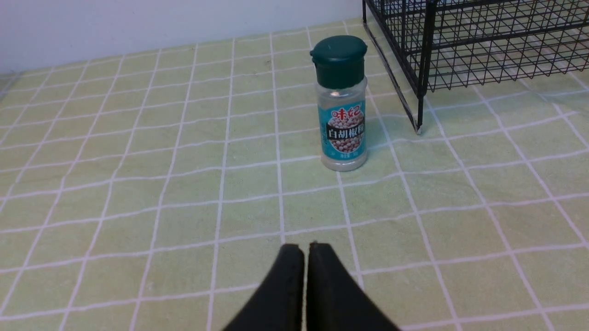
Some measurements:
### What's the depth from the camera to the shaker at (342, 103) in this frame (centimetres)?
29.8 cm

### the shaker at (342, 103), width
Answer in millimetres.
35 mm

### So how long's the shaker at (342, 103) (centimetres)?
10.6 cm

